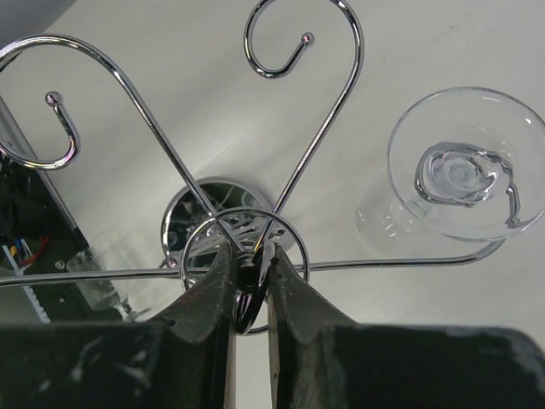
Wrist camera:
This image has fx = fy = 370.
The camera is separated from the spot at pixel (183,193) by forty-nine centimetres.
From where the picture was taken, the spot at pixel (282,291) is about nine centimetres away.
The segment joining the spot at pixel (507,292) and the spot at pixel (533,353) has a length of forty-seven centimetres.
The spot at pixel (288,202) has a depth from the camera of forty-eight centimetres.
